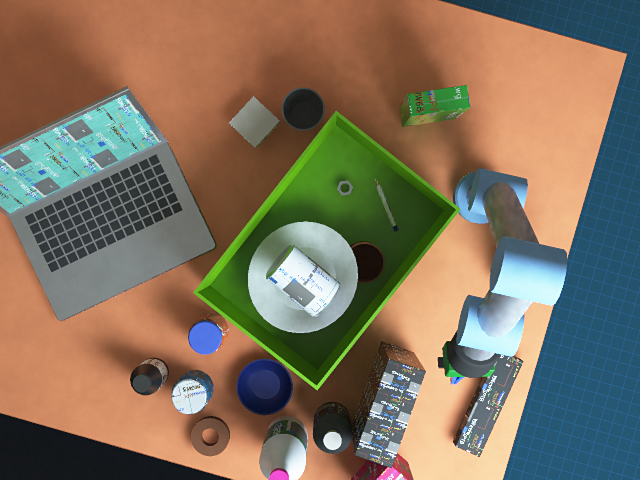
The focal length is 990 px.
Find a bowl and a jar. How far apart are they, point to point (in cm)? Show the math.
Bowl: at (264, 387), depth ≈ 179.0 cm
Jar: at (208, 334), depth ≈ 168.2 cm
Difference across the image ≈ 13.9 cm
Depth difference = 179.0 − 168.2 = 10.8 cm
Total distance = √(difference across the image² + depth difference²) = √(13.9² + 10.8²) = 17.6 cm
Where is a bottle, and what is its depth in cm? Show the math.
Position in the image: (149, 376)
Opposite edges: (139, 366), (159, 386)
Apparent size = √((159 − 139)² + (386 − 366)²) = 28 px
Real size ≈ 5.0 cm
Distance = focal length × real size / apparent size = 990 × 5.0 / 28 = 176.8 cm
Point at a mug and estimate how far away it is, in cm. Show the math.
Position in the image: (368, 261)
Opposite edges: (365, 241), (373, 280)
Apparent size = √((373 − 365)² + (280 − 241)²) = 40 px
Real size ≈ 7.2 cm
Distance = focal length × real size / apparent size = 990 × 7.2 / 40 = 178.2 cm
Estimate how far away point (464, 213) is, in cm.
174.9
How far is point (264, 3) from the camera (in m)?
1.779
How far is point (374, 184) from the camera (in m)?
1.781
